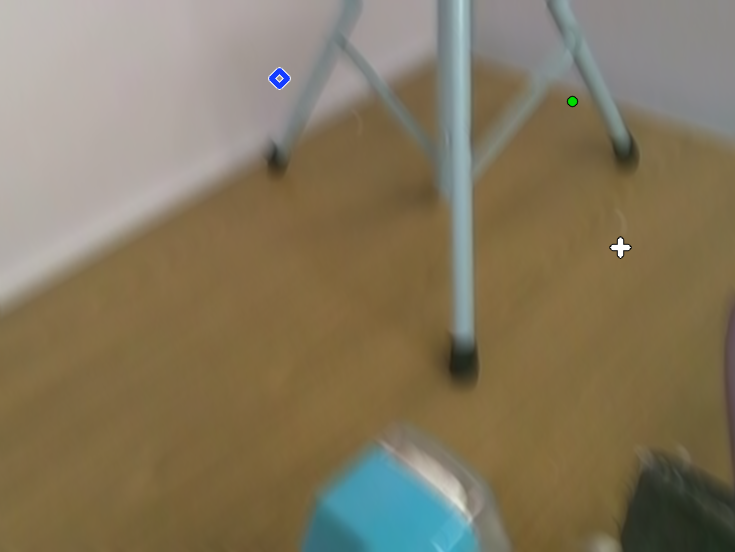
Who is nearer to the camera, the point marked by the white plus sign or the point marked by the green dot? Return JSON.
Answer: {"estimate": "point marked by the white plus sign"}
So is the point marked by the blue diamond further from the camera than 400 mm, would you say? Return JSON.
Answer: {"estimate": true}
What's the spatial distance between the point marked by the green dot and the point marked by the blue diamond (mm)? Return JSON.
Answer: {"estimate_mm": 299}
